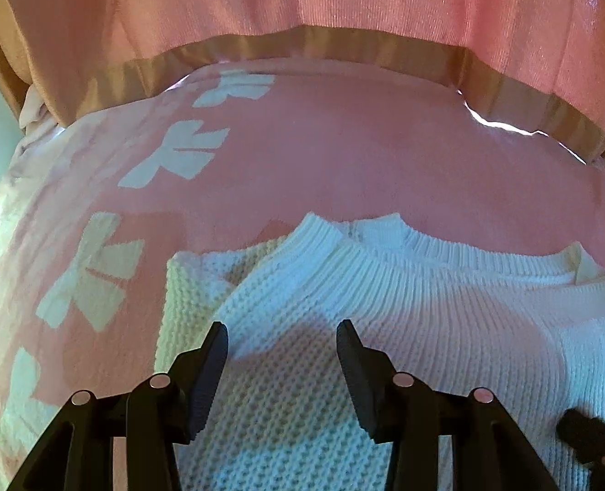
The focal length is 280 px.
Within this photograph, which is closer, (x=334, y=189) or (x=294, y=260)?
(x=294, y=260)

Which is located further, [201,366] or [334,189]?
[334,189]

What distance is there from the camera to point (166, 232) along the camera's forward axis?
19.4cm

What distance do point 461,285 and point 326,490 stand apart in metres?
0.138

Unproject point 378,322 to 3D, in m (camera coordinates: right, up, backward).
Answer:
(0.041, -0.040, -0.141)

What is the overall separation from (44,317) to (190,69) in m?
0.360

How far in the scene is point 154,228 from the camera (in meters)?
0.196

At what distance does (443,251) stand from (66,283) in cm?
28.9

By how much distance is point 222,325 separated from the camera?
0.111m

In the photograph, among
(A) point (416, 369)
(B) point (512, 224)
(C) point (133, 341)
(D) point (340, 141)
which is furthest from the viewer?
(D) point (340, 141)

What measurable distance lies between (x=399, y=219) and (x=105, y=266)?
221 mm

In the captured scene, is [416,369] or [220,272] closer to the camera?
[416,369]

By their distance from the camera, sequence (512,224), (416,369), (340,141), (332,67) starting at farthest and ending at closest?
1. (332,67)
2. (340,141)
3. (512,224)
4. (416,369)

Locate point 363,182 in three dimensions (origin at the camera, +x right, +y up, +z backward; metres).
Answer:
(0.049, 0.051, -0.219)

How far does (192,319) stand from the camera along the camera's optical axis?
0.135m

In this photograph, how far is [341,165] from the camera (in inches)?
9.09

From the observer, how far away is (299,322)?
0.444ft

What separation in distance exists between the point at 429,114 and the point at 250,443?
1.154 ft

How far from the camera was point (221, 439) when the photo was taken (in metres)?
0.096

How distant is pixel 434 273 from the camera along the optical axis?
0.163 meters

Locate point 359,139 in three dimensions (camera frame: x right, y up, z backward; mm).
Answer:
(55, 101, -253)

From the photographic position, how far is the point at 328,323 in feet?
0.448

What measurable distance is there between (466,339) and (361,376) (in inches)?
3.49
